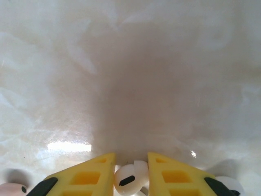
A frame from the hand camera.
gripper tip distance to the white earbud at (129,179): 0.4 inches.
